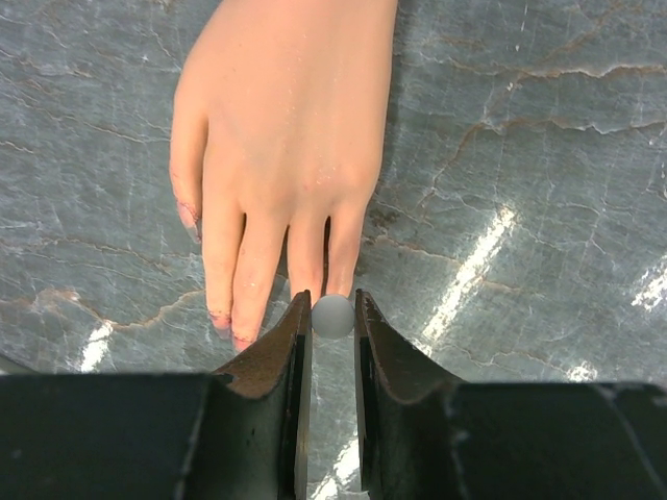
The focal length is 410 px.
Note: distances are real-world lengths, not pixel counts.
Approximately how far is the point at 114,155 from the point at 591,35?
0.701ft

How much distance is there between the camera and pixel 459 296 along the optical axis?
0.638ft

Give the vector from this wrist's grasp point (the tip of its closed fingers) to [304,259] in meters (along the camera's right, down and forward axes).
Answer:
(-0.013, -0.015, 0.027)

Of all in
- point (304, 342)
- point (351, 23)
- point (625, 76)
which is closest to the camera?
point (304, 342)

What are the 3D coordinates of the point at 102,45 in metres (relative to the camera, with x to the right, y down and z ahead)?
(-0.107, -0.093, 0.182)

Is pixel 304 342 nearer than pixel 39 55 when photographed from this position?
Yes

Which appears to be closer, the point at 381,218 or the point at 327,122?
the point at 327,122

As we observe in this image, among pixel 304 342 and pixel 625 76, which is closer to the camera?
pixel 304 342

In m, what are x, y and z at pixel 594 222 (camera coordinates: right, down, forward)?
(0.111, -0.013, 0.176)

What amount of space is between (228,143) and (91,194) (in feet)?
0.329

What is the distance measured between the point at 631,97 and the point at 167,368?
0.851 feet

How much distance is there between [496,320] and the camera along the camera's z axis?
19.6cm

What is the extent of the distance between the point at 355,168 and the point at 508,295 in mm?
97

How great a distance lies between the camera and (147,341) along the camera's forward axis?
22.8 centimetres

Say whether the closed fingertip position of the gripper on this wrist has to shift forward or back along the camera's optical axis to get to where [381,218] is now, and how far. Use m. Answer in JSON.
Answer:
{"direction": "forward", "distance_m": 0.039}

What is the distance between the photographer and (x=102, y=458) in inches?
1.19

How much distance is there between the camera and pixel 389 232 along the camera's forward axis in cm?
19.0

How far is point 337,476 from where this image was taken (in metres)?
0.103

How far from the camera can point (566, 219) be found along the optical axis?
177 millimetres

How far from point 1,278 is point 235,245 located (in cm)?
15.8

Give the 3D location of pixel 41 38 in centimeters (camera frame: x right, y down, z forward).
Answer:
(-13.6, -9.8, 18.4)

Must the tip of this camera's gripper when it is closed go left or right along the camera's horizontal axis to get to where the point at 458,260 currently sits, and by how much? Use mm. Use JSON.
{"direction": "right", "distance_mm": 57}

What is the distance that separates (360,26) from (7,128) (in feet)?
0.604

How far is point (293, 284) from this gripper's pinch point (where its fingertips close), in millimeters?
41

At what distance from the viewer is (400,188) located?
183 millimetres

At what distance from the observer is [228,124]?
0.491 feet

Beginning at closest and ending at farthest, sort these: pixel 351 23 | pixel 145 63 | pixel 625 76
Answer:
pixel 351 23 < pixel 625 76 < pixel 145 63
